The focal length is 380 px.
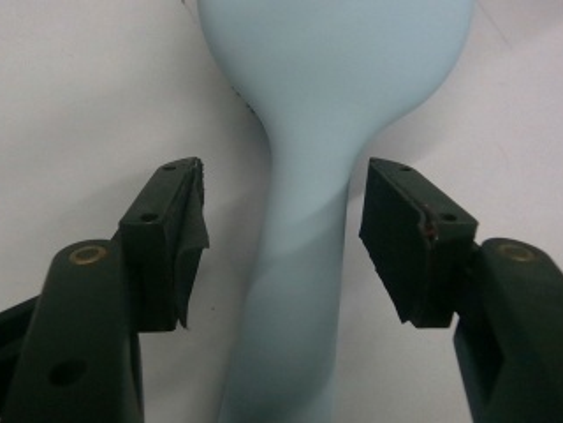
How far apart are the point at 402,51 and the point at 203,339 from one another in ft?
0.314

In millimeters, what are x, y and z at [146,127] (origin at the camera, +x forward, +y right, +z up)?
(120, -43, 27)

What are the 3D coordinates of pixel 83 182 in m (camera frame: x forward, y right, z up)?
(0.116, -0.062, 0.009)

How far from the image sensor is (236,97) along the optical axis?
0.408 ft

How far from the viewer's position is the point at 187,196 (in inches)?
3.57

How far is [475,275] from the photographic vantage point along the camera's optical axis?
2.86 inches

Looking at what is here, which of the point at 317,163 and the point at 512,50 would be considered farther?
the point at 512,50

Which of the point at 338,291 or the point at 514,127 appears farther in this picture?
the point at 514,127

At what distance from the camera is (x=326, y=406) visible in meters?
0.090

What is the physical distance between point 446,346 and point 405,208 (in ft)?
0.206

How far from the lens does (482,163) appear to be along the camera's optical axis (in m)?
0.129

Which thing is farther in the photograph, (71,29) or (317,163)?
(71,29)

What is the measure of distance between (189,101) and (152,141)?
18 millimetres

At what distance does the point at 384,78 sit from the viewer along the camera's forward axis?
0.094m

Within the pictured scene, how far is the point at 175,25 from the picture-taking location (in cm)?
12.5

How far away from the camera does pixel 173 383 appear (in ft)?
0.367

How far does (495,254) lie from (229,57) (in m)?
0.069

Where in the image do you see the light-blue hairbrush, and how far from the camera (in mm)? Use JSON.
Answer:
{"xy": [315, 219], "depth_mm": 88}
